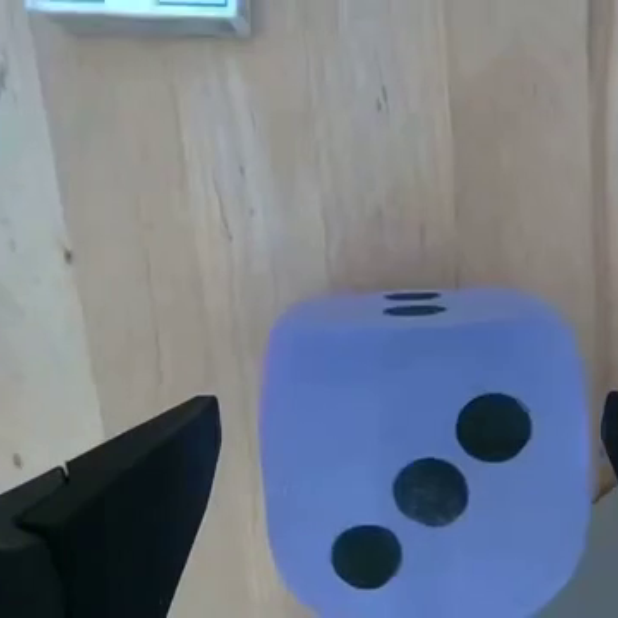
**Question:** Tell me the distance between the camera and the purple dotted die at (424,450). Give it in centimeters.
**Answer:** The depth at the purple dotted die at (424,450) is 12.6 cm.

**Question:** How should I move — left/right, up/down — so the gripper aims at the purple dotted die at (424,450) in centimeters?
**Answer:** The end effector points straight at the purple dotted die at (424,450) after shifting 0.5 cm to the right and 1.7 cm down.

